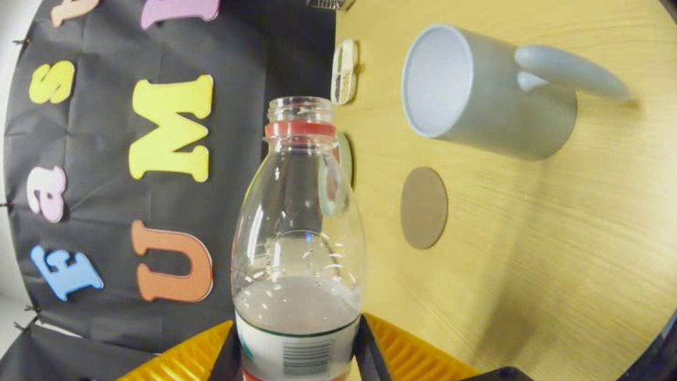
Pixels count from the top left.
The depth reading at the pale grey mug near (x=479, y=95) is 13 centimetres.
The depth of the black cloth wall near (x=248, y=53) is 80 centimetres.
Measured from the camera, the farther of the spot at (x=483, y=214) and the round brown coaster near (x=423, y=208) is the round brown coaster near (x=423, y=208).
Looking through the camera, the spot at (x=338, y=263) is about 11 centimetres away.
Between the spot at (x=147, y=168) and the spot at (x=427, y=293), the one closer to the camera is the spot at (x=427, y=293).
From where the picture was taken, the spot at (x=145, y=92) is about 77 centimetres away.
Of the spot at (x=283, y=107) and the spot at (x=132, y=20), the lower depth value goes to the spot at (x=283, y=107).
